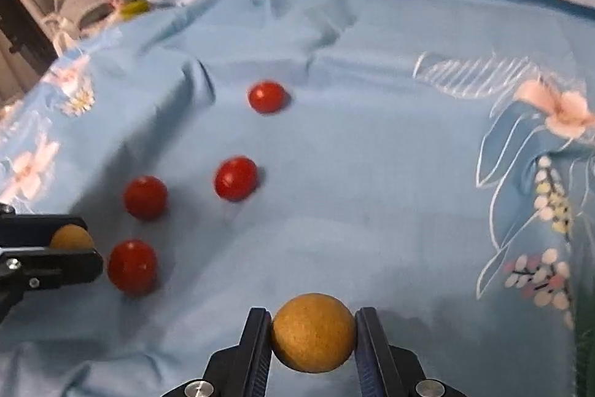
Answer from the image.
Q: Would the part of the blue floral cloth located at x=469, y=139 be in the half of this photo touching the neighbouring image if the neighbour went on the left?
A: No
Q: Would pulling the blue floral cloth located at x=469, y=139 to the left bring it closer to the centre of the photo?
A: Yes
